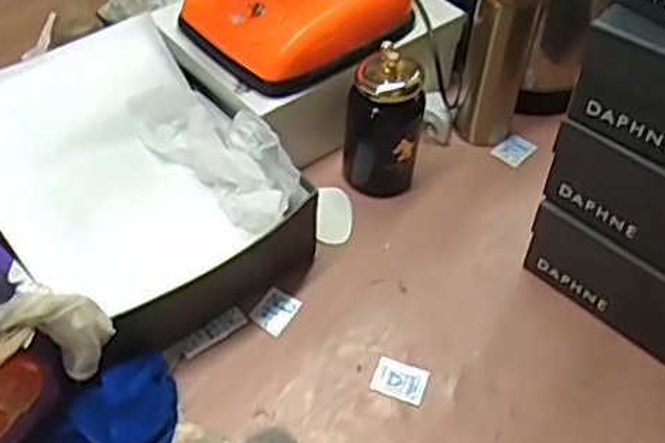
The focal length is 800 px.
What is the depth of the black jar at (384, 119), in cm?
82.5
